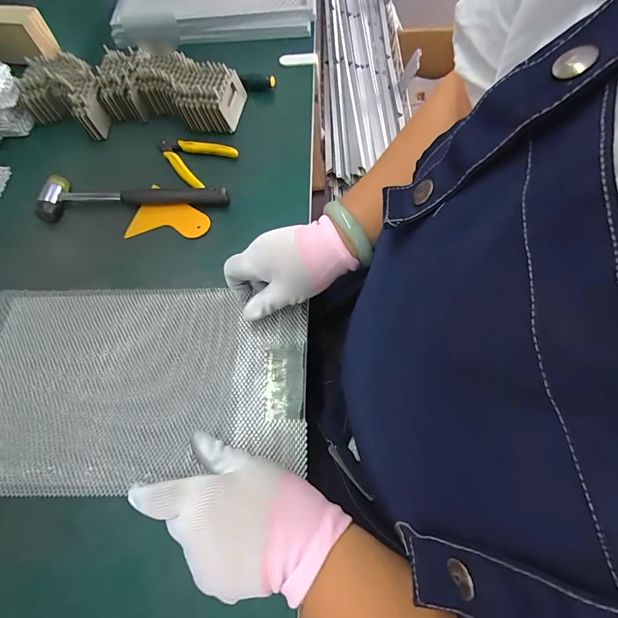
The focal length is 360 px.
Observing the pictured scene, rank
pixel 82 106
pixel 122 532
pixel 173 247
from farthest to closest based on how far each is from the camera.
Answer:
1. pixel 82 106
2. pixel 173 247
3. pixel 122 532

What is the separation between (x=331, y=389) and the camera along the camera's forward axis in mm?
403

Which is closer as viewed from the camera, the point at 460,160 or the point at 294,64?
the point at 460,160

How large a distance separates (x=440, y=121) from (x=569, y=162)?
0.731ft

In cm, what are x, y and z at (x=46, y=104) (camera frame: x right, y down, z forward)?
(-37.9, -29.4, 51.4)

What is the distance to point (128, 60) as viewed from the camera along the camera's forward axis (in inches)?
20.19

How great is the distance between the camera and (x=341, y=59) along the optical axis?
2.492 feet

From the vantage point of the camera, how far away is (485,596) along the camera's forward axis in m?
0.141

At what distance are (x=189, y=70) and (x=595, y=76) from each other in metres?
0.512

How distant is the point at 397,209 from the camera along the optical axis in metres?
0.206

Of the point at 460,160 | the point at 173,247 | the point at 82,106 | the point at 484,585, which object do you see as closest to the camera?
the point at 484,585

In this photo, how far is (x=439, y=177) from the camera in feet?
0.623

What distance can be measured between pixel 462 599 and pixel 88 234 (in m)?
0.513

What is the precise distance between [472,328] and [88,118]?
0.564 metres

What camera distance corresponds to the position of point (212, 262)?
439 millimetres

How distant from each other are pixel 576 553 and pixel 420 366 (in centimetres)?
9.5

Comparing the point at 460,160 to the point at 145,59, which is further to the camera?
the point at 145,59

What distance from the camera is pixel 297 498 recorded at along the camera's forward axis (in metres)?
0.242

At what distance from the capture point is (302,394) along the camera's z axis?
34.4 cm

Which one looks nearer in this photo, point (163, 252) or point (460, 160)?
point (460, 160)

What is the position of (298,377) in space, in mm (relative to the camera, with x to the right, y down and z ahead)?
(-10, 68, 352)

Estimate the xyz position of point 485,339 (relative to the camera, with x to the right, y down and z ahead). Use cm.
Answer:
(7.8, 1.4, 15.7)

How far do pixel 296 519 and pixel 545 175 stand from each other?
233 millimetres
